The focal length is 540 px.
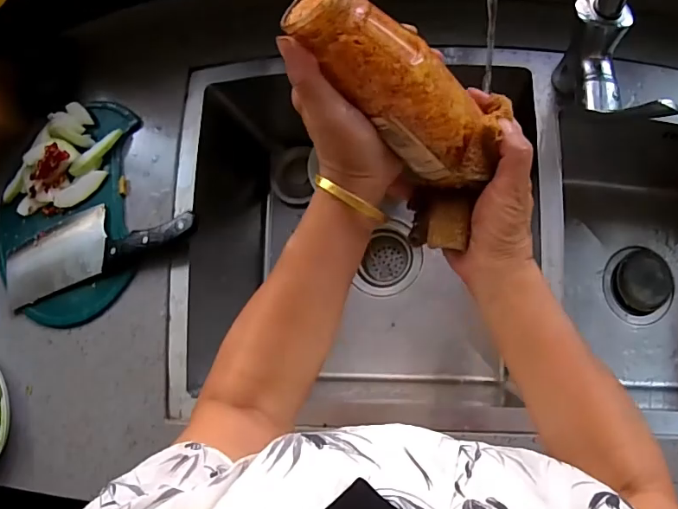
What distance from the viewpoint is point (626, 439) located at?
0.312 metres

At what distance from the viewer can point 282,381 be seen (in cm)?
37.0

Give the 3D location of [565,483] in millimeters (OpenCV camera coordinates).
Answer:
(126, 122, 258)

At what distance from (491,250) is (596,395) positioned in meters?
0.123

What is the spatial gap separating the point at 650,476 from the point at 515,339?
0.139m

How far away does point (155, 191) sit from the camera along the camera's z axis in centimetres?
59.6

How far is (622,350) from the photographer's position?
671 millimetres

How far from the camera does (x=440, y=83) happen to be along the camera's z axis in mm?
317

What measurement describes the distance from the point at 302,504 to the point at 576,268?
59.2 centimetres

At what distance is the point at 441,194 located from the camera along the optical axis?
0.369 meters

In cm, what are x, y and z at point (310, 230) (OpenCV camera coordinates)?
(-1.9, -1.6, 35.5)

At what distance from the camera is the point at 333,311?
1.223 feet

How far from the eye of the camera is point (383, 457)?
0.905 feet

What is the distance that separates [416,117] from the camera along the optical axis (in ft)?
1.047

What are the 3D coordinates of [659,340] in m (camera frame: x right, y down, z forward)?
(0.454, 0.099, 0.658)
